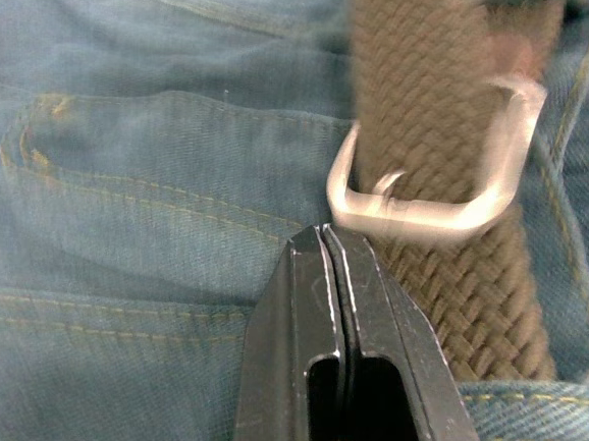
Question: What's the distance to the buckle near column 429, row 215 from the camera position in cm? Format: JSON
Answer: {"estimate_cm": 8.4}

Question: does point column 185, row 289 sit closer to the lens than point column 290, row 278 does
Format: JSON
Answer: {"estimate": false}

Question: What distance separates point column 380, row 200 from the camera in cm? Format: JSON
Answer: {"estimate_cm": 9.1}

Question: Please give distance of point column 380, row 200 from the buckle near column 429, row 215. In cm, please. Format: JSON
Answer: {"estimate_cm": 1.2}

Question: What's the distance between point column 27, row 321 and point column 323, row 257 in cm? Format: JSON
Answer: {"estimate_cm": 7.1}

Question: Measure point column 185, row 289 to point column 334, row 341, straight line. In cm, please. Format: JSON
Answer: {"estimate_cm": 4.6}

